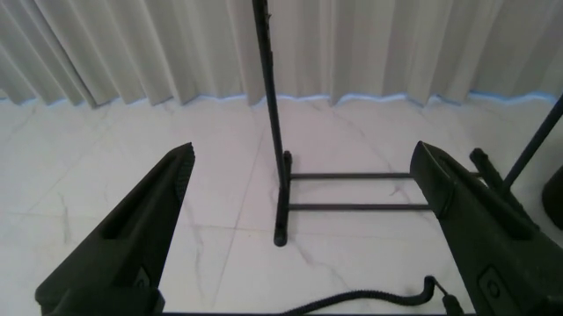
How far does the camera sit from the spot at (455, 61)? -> 1.26 meters.
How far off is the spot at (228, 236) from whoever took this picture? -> 0.92 meters.
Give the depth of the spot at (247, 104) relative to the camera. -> 1.52 meters.
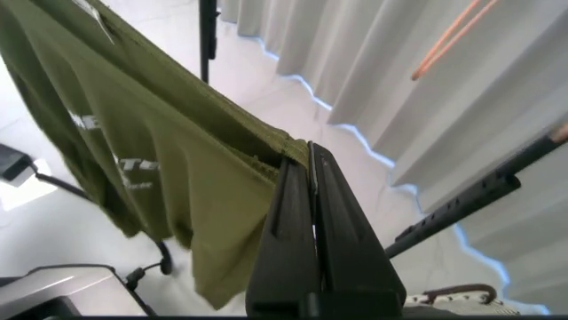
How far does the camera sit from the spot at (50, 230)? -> 0.91 meters.
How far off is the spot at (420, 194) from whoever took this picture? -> 1.27 meters.
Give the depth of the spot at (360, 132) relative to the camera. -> 1.42 meters.
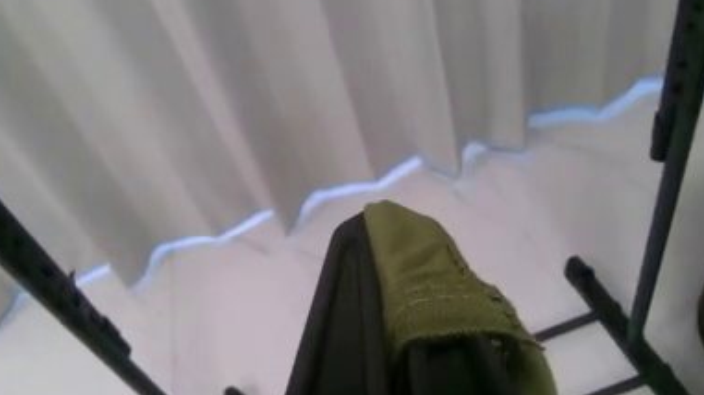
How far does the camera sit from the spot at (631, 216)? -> 1.28 meters.
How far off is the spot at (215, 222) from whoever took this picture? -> 1.48 meters.
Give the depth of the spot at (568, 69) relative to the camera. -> 1.43 meters.
